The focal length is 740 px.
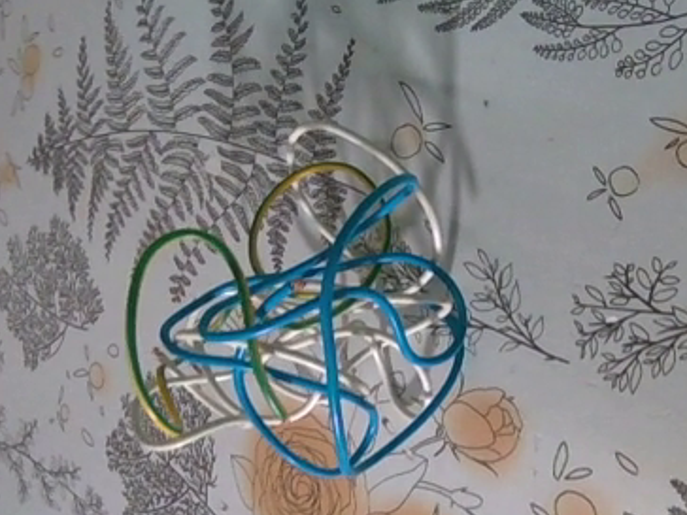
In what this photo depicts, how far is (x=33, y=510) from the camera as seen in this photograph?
11.02 inches

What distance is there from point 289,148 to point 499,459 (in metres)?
0.094

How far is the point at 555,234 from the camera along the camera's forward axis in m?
0.144

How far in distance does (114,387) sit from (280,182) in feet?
0.325

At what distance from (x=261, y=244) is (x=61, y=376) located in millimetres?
114

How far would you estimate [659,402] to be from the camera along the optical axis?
0.128 m

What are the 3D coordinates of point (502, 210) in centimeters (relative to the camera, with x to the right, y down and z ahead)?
(3.3, -1.0, 15.2)

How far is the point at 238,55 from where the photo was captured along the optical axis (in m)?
0.208

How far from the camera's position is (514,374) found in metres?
0.148

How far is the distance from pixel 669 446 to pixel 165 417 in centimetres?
15.0

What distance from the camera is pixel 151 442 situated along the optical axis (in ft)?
0.756

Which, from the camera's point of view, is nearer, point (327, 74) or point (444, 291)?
point (444, 291)

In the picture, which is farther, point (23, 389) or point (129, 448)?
point (23, 389)

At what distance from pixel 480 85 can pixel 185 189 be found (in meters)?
0.101

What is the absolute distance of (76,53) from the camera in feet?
0.868

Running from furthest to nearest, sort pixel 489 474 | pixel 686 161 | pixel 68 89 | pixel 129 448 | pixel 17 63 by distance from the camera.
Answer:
pixel 17 63 > pixel 68 89 > pixel 129 448 > pixel 489 474 > pixel 686 161

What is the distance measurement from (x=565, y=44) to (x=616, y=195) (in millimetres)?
32

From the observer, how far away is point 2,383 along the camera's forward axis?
0.297m

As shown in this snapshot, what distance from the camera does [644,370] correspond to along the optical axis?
0.130m

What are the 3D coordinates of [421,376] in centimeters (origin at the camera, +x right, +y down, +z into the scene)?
(1.8, 2.7, 16.3)

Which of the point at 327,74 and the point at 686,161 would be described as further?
the point at 327,74

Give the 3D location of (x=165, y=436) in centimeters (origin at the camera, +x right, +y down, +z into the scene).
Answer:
(-5.4, 5.5, 22.5)

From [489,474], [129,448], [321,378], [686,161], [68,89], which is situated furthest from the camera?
[68,89]
